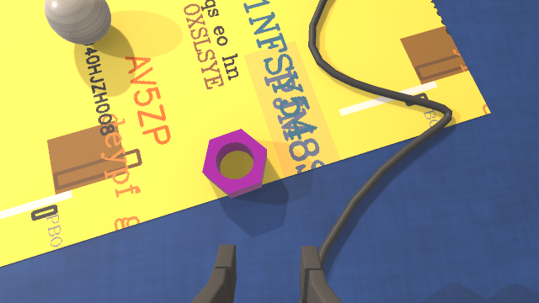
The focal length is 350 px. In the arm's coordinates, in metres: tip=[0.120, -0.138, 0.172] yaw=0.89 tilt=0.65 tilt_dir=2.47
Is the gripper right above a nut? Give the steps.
Nut: pixel (226, 147)
Spot straight below the gripper: (268, 258)
Offset right in the image ~ -0.029 m
Offset up in the image ~ 0.071 m
Image right, in the arm's axes = (cos(yaw), sin(yaw)) = (cos(0.89), sin(0.89)) = (0.629, 0.777)
Image up, in the arm's axes = (-sin(yaw), cos(yaw)) = (-0.777, 0.629)
Move = offset right * image right + offset up * image up = -0.029 * (0.629, 0.777) + 0.071 * (-0.777, 0.629) = (-0.073, 0.022) m
Goal = tip + move = (0.120, -0.138) + (-0.073, 0.022) = (0.047, -0.116) m
Length of the move = sqrt((-0.073)**2 + 0.022**2) = 0.076 m
Lined up (within 0.02 m)? 0.076 >= 0.02, so no
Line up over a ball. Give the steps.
Ball: pixel (78, 19)
Spot straight below the gripper: (268, 258)
Offset right in the image ~ -0.133 m
Offset up in the image ~ 0.155 m
Image right, in the arm's axes = (cos(yaw), sin(yaw)) = (cos(0.89), sin(0.89)) = (0.629, 0.777)
Image up, in the arm's axes = (-sin(yaw), cos(yaw)) = (-0.777, 0.629)
Move = offset right * image right + offset up * image up = -0.133 * (0.629, 0.777) + 0.155 * (-0.777, 0.629) = (-0.204, -0.006) m
Goal = tip + move = (0.120, -0.138) + (-0.204, -0.006) = (-0.084, -0.144) m
Length of the move = sqrt((-0.204)**2 + (-0.006)**2) = 0.204 m
Lined up to begin with (within 0.02 m)? 0.204 >= 0.02, so no
